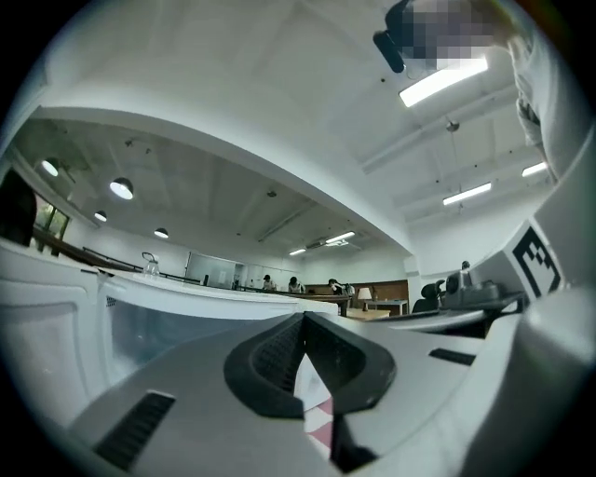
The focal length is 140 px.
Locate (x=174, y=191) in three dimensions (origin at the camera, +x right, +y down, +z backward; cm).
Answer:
(-348.9, -136.6, -304.6)

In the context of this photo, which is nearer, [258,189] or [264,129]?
[264,129]

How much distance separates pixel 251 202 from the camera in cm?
352.3

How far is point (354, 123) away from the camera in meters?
1.853

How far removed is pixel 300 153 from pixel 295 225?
2.909 meters

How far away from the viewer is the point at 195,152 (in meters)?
2.120

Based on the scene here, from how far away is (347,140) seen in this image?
2.161 m

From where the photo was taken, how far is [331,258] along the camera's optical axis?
5.806m

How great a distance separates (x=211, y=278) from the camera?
15.261 ft

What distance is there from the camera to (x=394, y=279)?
3.978 m

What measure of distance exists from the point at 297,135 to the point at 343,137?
3.370 ft

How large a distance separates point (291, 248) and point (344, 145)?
451.1 centimetres

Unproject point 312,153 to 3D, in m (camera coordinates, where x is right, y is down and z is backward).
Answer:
(0.173, -1.189, -1.735)

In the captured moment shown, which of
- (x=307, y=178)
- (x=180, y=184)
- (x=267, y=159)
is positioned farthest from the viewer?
(x=180, y=184)

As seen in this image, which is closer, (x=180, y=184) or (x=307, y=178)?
(x=307, y=178)

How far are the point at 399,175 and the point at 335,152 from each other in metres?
1.639

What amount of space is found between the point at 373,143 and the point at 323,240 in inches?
142.78

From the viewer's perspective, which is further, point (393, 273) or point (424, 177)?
point (393, 273)

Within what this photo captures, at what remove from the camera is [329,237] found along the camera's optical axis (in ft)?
16.584

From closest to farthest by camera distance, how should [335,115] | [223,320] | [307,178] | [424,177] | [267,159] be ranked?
[223,320] → [267,159] → [307,178] → [335,115] → [424,177]

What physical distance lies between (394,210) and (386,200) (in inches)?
19.50

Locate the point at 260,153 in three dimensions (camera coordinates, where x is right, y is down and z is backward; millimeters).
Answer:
(-384, -851, -1219)

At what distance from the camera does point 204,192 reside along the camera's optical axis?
316.8 centimetres
